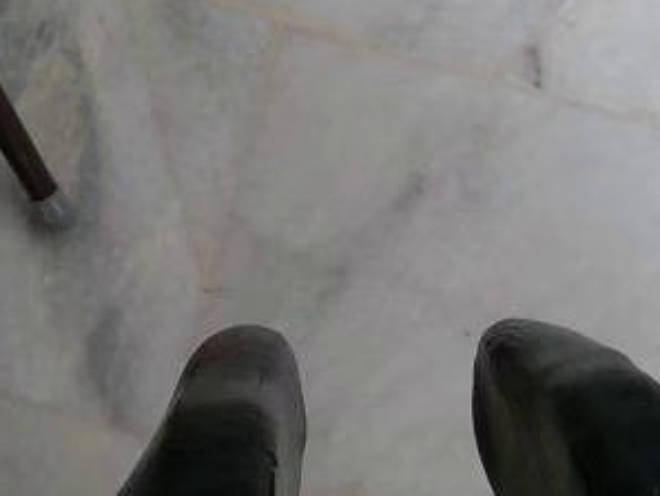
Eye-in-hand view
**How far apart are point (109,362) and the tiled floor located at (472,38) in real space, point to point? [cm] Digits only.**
36.2

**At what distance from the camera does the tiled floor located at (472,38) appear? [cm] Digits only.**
68.1

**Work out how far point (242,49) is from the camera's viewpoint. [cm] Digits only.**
68.0

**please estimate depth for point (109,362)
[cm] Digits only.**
64.8

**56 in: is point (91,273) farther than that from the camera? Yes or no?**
no

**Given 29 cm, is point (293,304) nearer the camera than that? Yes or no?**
no

